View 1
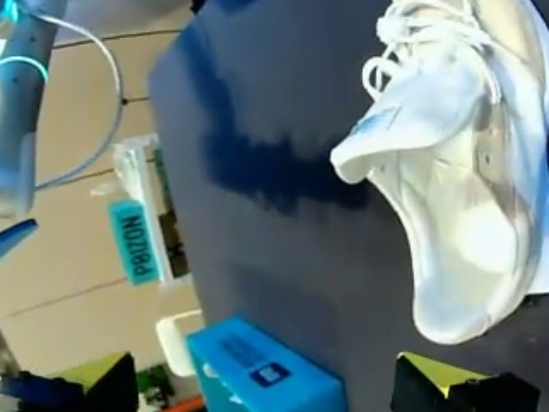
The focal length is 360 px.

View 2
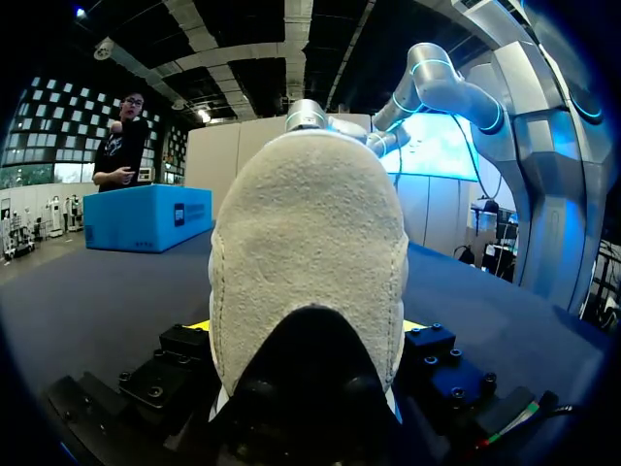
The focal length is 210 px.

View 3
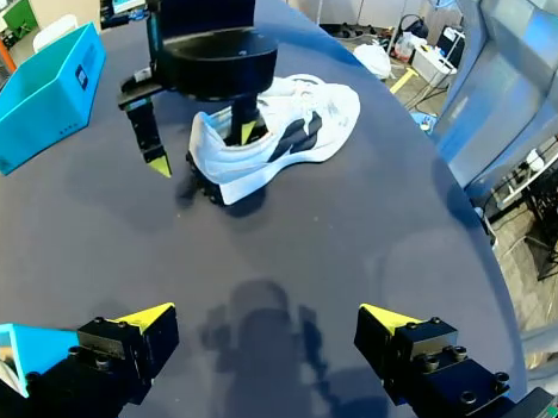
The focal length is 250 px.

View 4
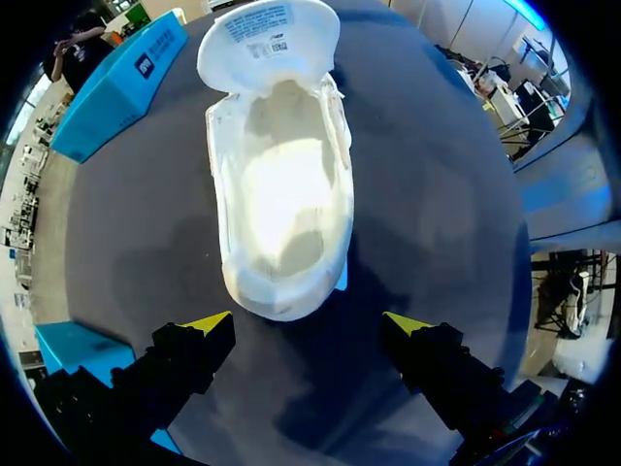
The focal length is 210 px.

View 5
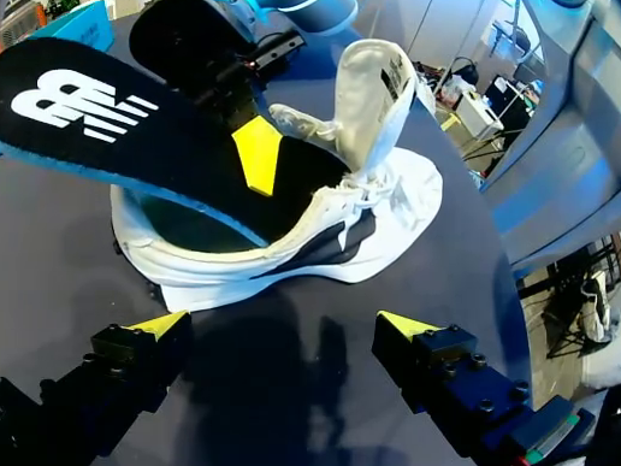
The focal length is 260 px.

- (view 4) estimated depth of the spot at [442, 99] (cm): 22
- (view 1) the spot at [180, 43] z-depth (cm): 70
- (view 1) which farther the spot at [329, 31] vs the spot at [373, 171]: spot at [329, 31]
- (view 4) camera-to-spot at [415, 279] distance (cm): 19
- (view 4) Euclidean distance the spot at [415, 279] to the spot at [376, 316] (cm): 6
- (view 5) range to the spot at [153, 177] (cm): 7
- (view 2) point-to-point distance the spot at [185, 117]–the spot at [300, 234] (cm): 704
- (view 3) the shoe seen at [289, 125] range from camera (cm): 29
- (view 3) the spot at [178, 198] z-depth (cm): 33
